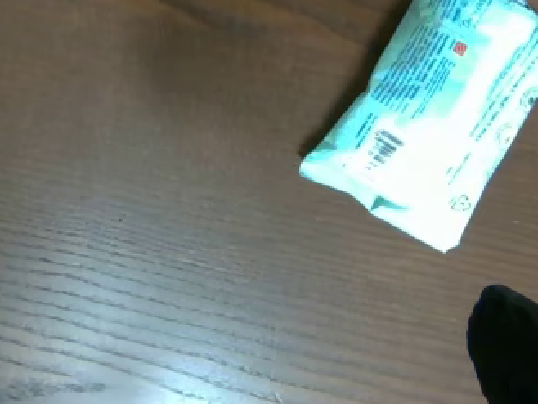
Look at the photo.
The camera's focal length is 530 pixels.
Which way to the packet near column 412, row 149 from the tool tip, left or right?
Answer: right
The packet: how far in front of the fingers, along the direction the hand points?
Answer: about 5.5 inches
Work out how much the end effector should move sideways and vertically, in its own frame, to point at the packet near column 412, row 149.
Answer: 3.5 inches right, 1.7 inches down
